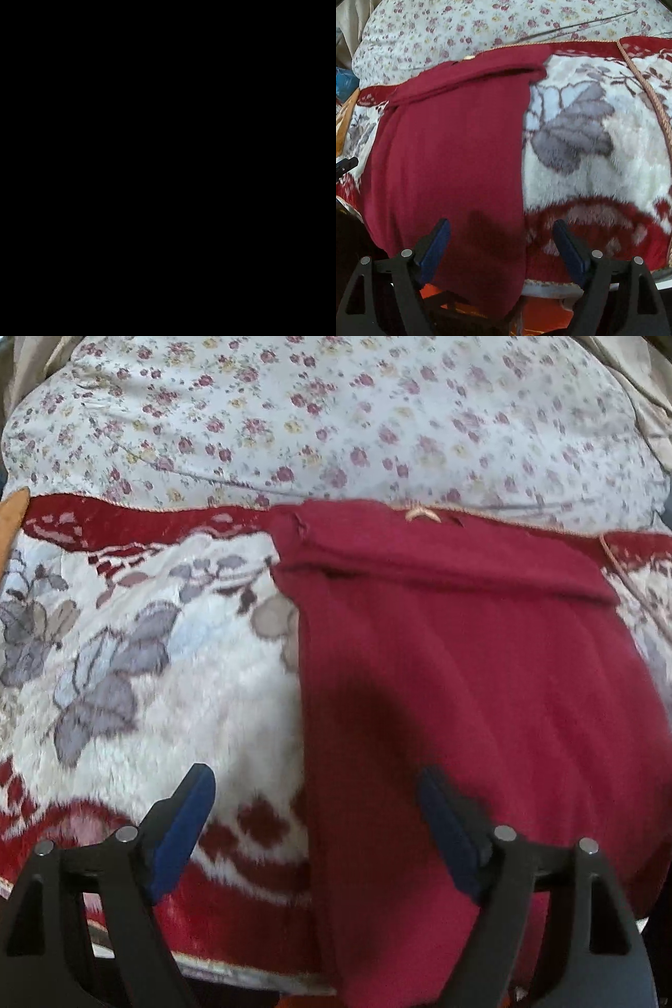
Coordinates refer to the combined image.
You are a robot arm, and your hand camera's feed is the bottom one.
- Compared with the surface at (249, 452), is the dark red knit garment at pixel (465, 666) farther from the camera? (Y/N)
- N
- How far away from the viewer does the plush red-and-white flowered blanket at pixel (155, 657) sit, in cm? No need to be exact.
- approximately 20 cm
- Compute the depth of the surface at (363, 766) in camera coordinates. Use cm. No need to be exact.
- approximately 16 cm
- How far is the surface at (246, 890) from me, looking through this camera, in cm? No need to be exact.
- approximately 13 cm
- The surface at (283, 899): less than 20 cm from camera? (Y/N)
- Y
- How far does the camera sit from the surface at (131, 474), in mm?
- approximately 357 mm
